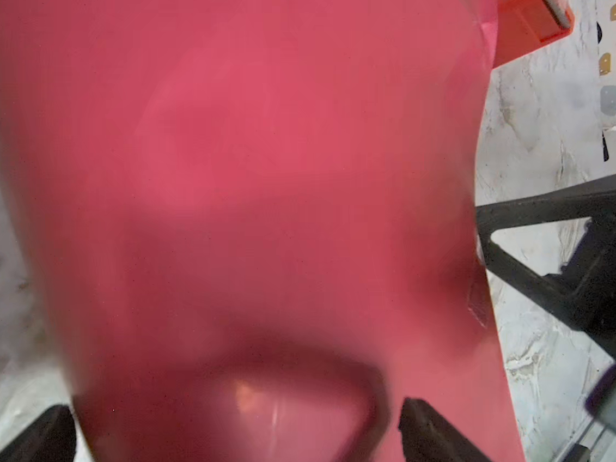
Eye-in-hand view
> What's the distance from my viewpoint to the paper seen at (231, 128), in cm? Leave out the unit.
7.0
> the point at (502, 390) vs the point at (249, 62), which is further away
point at (502, 390)
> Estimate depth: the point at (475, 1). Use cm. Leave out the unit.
11.6
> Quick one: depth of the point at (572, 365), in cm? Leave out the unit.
47.1
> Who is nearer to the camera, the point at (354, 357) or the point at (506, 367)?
point at (354, 357)
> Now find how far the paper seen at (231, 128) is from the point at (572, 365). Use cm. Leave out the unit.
52.3
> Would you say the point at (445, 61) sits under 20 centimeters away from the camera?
yes
